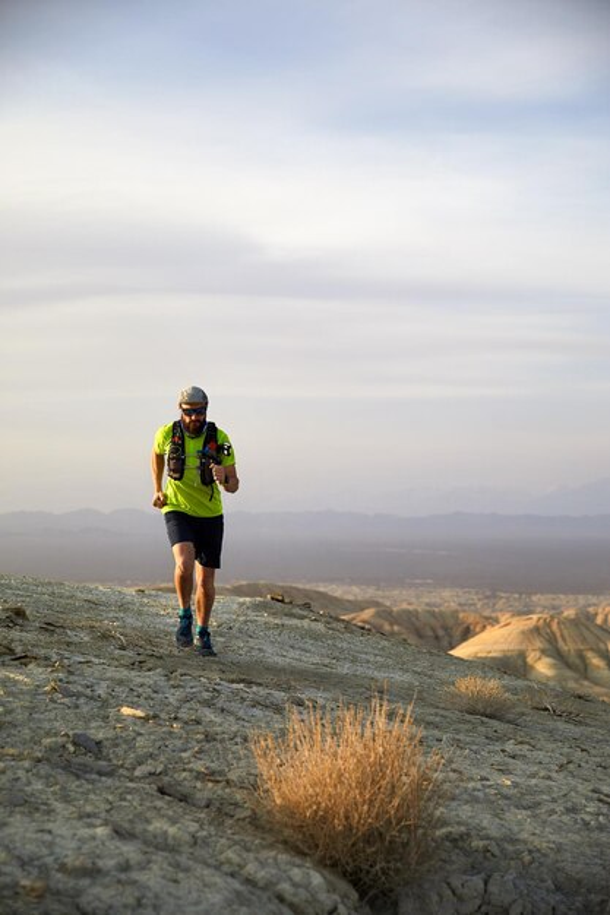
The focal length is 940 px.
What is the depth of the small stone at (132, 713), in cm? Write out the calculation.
Edges: (118, 710), (149, 716)
Real size ≈ 19.8 cm
Size in the image = √((149 - 118)² + (716 - 710)²) = 32 px
Depth = focal length · real size / size in the image = 940 · 19.8 / 32 = 581.6 cm
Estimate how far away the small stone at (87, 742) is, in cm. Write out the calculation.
Edges: (70, 735), (101, 751)
Real size ≈ 19.0 cm
Size in the image = √((101 - 70)² + (751 - 735)²) = 35 px
Depth = focal length · real size / size in the image = 940 · 19.0 / 35 = 510.3 cm
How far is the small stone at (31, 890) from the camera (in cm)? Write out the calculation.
Edges: (19, 887), (47, 887)
Real size ≈ 10.8 cm
Size in the image = 47 - 19 = 28 px
Depth = focal length · real size / size in the image = 940 · 10.8 / 28 = 362.6 cm
